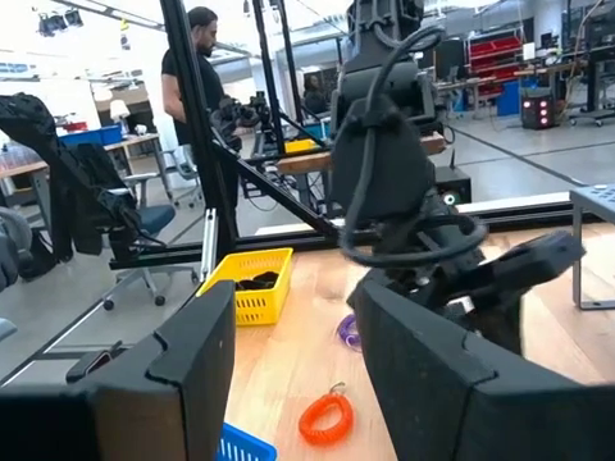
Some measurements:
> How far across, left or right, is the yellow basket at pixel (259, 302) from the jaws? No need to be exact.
My estimate is 15 millimeters to the left.
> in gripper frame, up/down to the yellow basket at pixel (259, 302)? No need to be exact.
Roughly 231 millimeters down.
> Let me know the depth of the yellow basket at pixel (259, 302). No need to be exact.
I'd say 551 millimeters.
